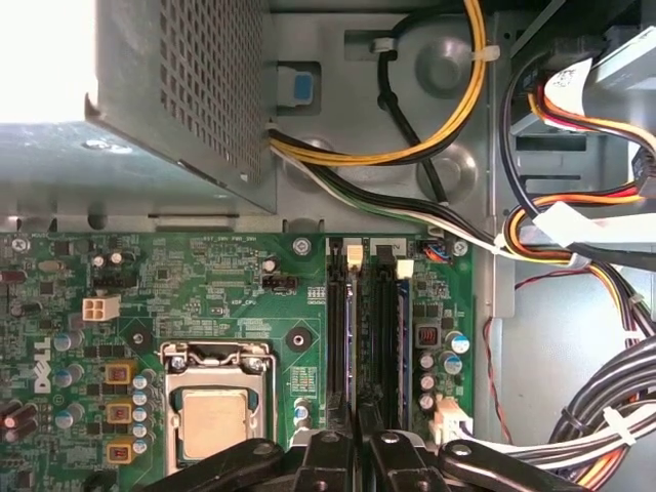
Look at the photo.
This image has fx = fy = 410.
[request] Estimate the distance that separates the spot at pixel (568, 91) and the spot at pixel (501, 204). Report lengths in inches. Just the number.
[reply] 2.7
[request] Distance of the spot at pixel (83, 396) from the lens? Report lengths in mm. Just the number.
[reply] 189
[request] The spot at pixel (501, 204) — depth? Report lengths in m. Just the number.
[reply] 0.190
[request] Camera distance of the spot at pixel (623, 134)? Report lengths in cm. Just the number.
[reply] 11.7
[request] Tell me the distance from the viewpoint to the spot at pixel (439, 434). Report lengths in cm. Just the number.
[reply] 16.8
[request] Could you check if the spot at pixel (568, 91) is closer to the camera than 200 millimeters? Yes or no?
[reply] Yes.
